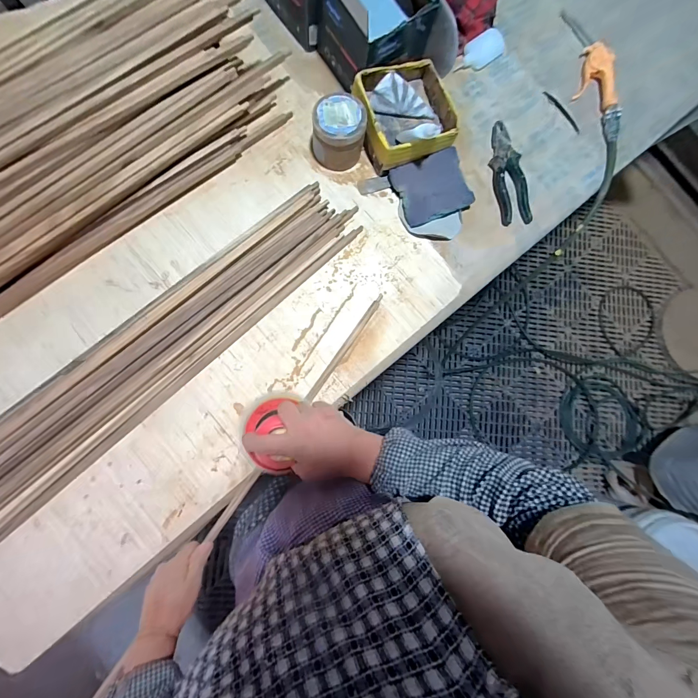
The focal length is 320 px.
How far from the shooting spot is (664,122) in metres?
0.619

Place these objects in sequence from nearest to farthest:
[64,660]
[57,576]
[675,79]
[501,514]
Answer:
[501,514] < [57,576] < [675,79] < [64,660]

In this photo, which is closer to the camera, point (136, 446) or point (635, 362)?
point (136, 446)

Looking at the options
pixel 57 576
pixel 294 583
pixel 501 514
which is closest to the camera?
pixel 294 583

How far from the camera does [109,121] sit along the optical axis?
44.3 centimetres

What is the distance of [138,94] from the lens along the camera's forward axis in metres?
0.449

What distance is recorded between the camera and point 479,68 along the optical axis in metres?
0.604

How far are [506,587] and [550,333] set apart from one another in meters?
1.333

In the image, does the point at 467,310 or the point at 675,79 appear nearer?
the point at 675,79

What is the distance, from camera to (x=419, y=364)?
4.076 ft

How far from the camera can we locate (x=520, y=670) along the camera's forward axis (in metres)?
0.145

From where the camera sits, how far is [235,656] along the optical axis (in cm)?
19.4

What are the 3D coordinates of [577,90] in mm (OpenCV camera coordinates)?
(432, -488, 605)

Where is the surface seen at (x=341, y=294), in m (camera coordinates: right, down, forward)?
(-0.012, -0.089, 0.522)

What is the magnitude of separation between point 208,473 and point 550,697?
0.442 meters

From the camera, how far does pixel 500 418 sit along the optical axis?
124.8 cm

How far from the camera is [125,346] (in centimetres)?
45.9

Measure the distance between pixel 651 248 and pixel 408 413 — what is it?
116.8cm

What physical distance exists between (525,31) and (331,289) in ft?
2.102

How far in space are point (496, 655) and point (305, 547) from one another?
131 mm

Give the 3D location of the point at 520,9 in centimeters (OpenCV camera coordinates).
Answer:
(33.4, -65.9, 62.3)

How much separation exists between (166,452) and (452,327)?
1074 mm

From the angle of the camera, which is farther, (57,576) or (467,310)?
(467,310)
